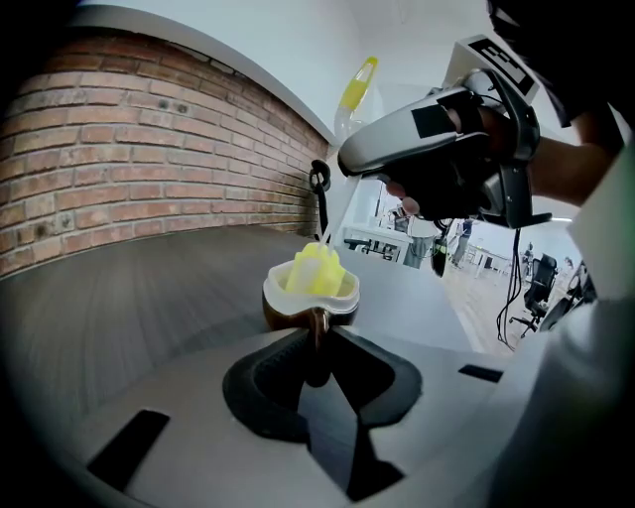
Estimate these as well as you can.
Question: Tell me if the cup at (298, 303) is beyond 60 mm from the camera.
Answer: yes

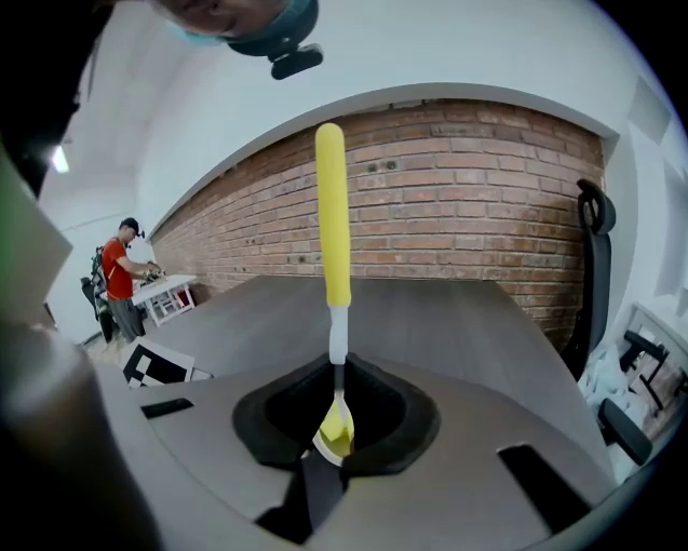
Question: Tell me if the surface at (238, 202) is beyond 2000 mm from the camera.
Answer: no

